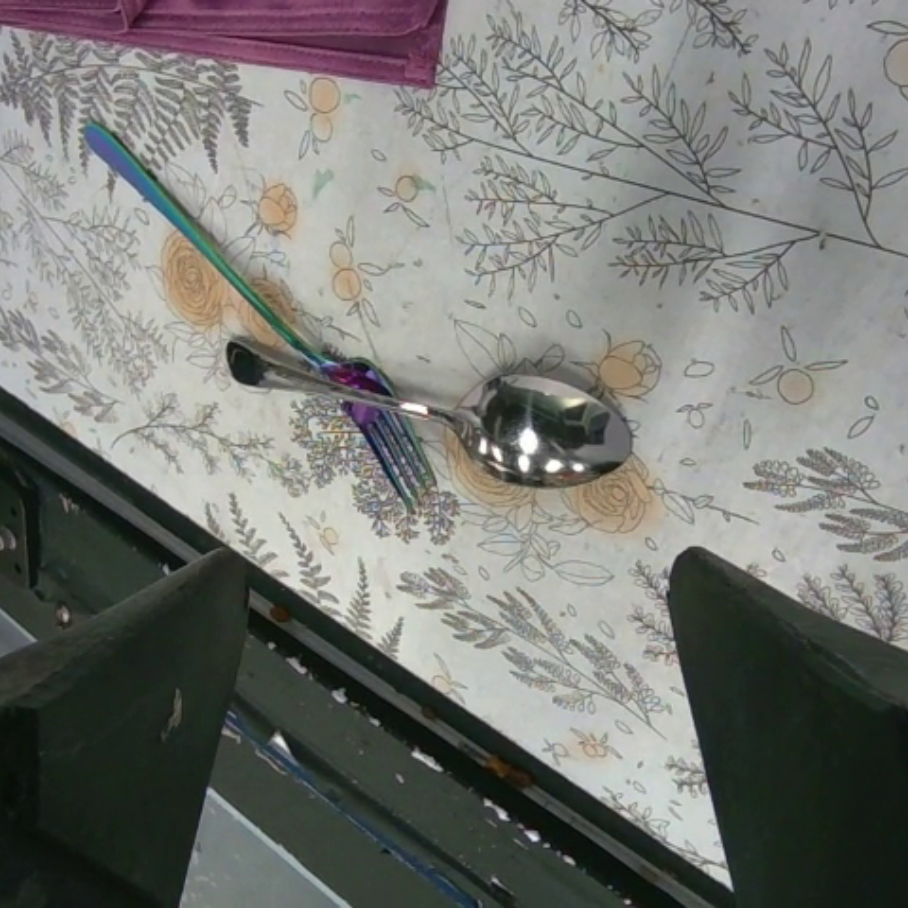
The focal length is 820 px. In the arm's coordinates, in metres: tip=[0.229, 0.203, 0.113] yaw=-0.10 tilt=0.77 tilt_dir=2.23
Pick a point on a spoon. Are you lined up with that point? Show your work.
Spoon: at (540, 434)
Spot straight below the gripper: (672, 416)
Error right in the picture ≈ -0.038 m
Error up in the picture ≈ -0.010 m
Picture right, in the arm's axes = (cos(yaw), sin(yaw)) = (cos(-0.10), sin(-0.10)) = (0.995, -0.100)
Picture up, in the arm's axes = (-sin(yaw), cos(yaw)) = (0.100, 0.995)
Move = error right × picture right + error up × picture up = -0.038 × (0.995, -0.100) + (-0.010) × (0.100, 0.995) = (-0.039, -0.006) m
Target = tip + move = (0.229, 0.203) + (-0.039, -0.006) = (0.190, 0.197) m
Distance to move = √((-0.039)² + (-0.006)²) = 0.039 m
Lined up (within 0.02 m)? 0.039 ≥ 0.02, so no
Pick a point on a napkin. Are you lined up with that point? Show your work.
Napkin: at (362, 38)
Spot straight below the gripper: (672, 416)
Error right in the picture ≈ -0.104 m
Error up in the picture ≈ 0.105 m
Picture right, in the arm's axes = (cos(yaw), sin(yaw)) = (cos(-0.10), sin(-0.10)) = (0.995, -0.100)
Picture up, in the arm's axes = (-sin(yaw), cos(yaw)) = (0.100, 0.995)
Move = error right × picture right + error up × picture up = -0.104 × (0.995, -0.100) + 0.105 × (0.100, 0.995) = (-0.093, 0.115) m
Target = tip + move = (0.229, 0.203) + (-0.093, 0.115) = (0.136, 0.318) m
Distance to move = √((-0.093)² + 0.115²) = 0.148 m
Lined up (within 0.02 m)? 0.148 ≥ 0.02, so no
